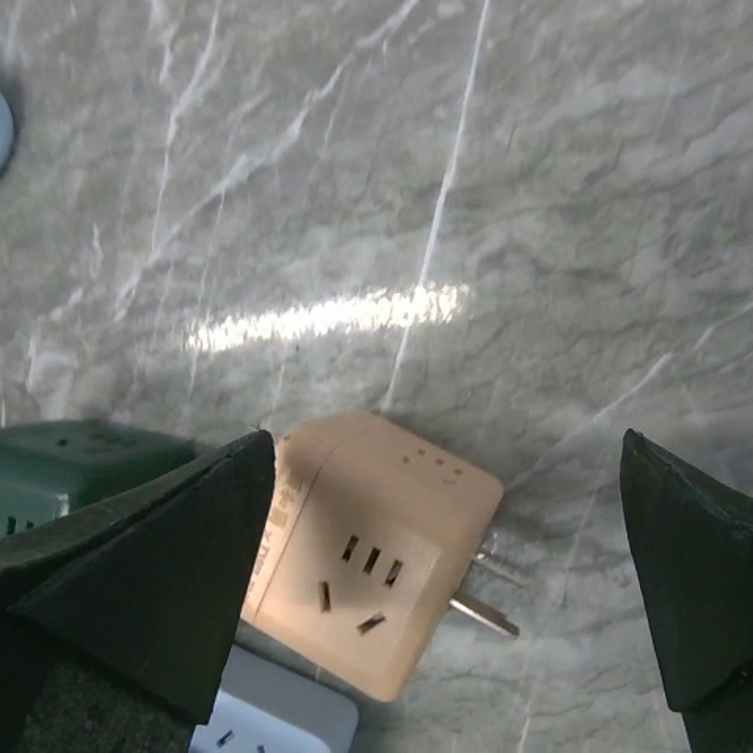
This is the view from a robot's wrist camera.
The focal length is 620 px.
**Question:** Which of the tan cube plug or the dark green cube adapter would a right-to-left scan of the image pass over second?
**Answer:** the dark green cube adapter

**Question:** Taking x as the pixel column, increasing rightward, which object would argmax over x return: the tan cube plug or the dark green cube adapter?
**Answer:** the tan cube plug

